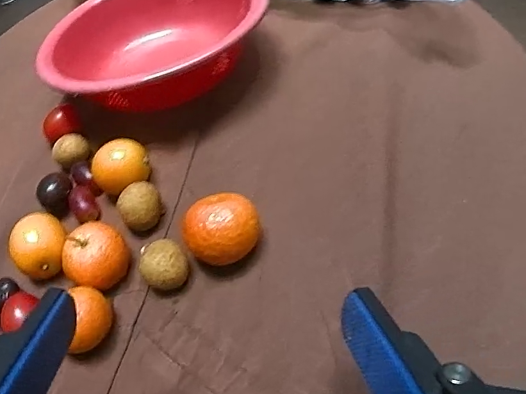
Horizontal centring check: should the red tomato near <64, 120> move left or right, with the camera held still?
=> right
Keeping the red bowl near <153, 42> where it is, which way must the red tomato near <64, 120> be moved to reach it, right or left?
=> right
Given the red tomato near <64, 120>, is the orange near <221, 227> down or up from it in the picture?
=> down
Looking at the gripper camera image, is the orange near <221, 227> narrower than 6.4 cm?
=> Yes
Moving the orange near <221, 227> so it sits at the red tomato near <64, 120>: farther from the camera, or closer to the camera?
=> farther
